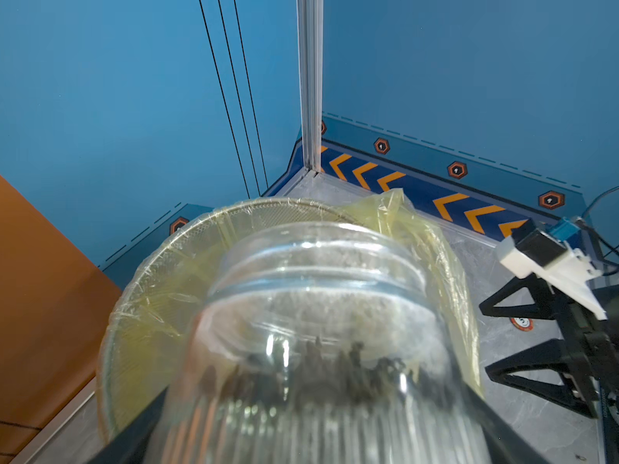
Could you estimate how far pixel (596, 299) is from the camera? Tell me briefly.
By my estimate, pixel (596, 299) is 0.227 m from the camera.
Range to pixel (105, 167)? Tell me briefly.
The scene depth at pixel (105, 167) is 0.371 m.
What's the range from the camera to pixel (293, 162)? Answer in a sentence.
From where the picture was taken, pixel (293, 162) is about 0.793 m away.
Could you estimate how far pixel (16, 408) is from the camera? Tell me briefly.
Measured from the camera, pixel (16, 408) is 0.395 m away.
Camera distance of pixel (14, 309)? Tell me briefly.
The camera sees pixel (14, 309) at a depth of 0.346 m.
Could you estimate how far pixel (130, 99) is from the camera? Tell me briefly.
Measured from the camera, pixel (130, 99) is 0.364 m away.
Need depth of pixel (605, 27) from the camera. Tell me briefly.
The distance from the camera to pixel (605, 27) is 0.366 m.
